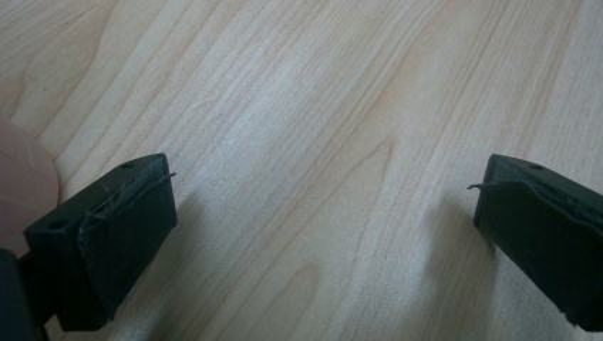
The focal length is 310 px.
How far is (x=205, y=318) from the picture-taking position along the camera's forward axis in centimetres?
8.5

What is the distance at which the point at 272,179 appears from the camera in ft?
0.331

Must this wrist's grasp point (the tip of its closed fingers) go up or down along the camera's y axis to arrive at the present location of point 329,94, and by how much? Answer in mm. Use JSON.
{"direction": "up", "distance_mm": 30}

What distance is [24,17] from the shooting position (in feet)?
0.421

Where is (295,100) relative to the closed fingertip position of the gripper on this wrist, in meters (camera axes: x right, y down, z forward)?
(-0.012, -0.028, 0.001)

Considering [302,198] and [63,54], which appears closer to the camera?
[302,198]

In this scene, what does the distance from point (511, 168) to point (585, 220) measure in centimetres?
1.9

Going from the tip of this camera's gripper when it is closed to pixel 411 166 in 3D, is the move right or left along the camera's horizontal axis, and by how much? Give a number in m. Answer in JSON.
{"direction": "right", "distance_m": 0.027}

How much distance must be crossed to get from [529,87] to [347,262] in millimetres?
97

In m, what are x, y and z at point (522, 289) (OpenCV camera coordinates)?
(0.064, 0.035, 0.089)

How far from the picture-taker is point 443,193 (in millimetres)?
100

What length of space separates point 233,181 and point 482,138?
8.7 centimetres

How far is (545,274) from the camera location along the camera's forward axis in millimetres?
67

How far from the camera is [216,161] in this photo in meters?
0.103

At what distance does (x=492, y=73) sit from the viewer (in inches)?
4.69

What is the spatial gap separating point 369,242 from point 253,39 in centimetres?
9.0

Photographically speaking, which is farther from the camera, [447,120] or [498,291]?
[447,120]

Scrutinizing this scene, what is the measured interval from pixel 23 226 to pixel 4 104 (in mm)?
62

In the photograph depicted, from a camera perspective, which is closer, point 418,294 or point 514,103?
point 418,294

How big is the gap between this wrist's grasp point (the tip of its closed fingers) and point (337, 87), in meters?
0.034

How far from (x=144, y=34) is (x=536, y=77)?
15.7 centimetres

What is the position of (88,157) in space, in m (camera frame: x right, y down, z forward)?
(-0.072, -0.005, 0.104)

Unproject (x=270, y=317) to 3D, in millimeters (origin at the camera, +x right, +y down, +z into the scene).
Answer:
(-9, 41, 86)

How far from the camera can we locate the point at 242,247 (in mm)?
93

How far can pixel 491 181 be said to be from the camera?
0.264 ft
